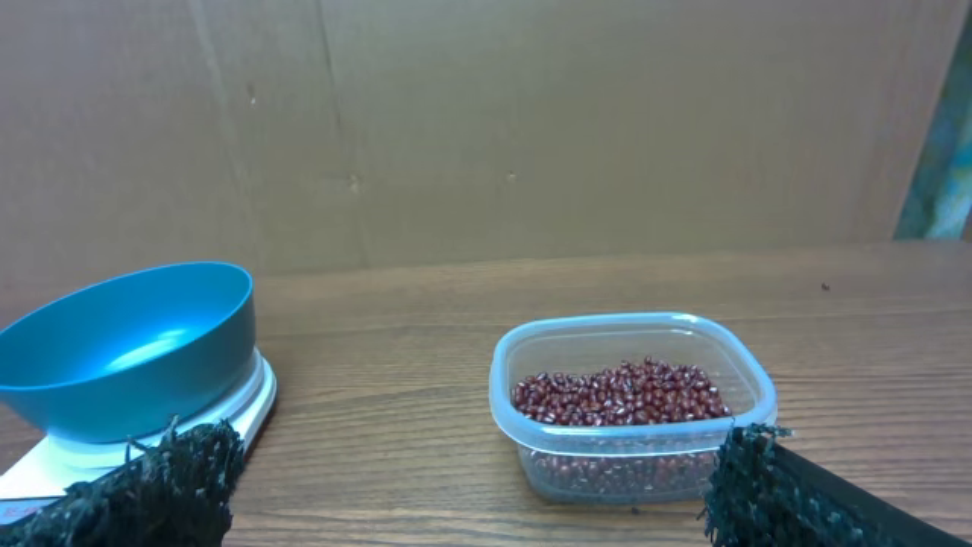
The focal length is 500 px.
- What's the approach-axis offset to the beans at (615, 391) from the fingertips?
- Approx. 188 mm
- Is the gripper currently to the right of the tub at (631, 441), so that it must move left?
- Nope
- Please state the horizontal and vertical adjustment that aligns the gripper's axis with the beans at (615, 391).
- Right 86 mm, down 133 mm
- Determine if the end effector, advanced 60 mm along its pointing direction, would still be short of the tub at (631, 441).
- Yep
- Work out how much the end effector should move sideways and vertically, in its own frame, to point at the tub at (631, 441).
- Right 75 mm, down 112 mm
